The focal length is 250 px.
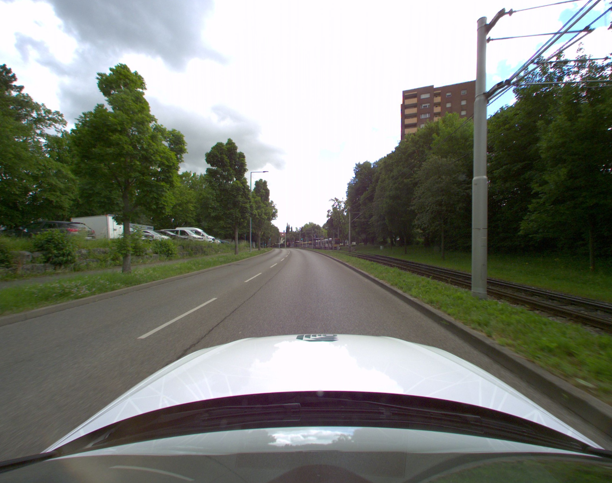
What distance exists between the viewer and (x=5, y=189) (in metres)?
23.3

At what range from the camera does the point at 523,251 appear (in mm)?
19394

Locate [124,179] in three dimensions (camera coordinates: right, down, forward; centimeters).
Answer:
(-700, -238, 987)

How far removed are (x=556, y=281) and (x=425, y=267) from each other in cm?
679

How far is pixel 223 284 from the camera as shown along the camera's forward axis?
9.45 metres

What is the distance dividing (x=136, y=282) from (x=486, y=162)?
37.9ft

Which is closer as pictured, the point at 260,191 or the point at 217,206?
the point at 217,206

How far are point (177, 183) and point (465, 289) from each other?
1119 centimetres

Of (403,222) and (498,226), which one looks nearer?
(498,226)

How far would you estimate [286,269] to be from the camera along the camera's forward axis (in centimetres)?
1401

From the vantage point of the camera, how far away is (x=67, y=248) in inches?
448

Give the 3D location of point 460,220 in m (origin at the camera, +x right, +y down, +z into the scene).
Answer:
(16.38, -2.24, 25.95)

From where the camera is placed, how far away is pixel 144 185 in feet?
31.2

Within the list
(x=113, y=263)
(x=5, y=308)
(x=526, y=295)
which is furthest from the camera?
(x=113, y=263)

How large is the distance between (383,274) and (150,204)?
361 inches

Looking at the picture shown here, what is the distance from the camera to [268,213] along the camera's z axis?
3533 cm

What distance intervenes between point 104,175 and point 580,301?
15.3 meters

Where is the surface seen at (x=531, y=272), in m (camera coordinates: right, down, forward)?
(11.80, 1.58, 12.72)

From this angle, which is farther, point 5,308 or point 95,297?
point 95,297

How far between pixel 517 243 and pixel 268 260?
20.4m

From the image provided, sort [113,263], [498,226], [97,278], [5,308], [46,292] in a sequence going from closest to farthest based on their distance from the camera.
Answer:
[5,308]
[46,292]
[97,278]
[113,263]
[498,226]

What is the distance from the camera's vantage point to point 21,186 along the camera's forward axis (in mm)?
24109

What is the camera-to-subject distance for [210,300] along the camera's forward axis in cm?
678
